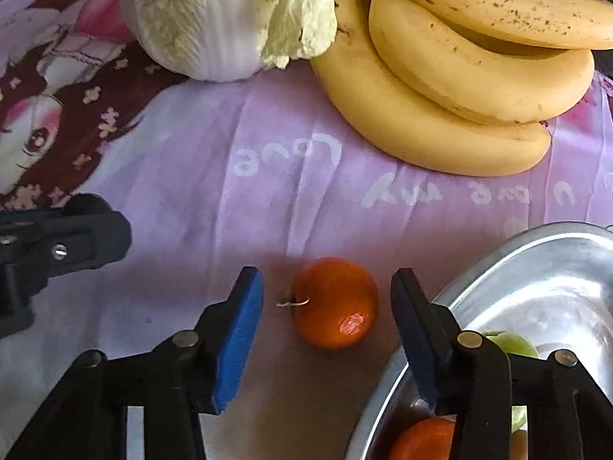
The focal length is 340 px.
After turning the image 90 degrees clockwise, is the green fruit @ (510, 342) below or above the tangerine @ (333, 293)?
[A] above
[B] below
B
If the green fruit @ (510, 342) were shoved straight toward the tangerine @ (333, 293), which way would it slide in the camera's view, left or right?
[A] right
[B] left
B
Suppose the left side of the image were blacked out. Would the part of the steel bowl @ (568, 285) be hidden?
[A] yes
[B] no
B
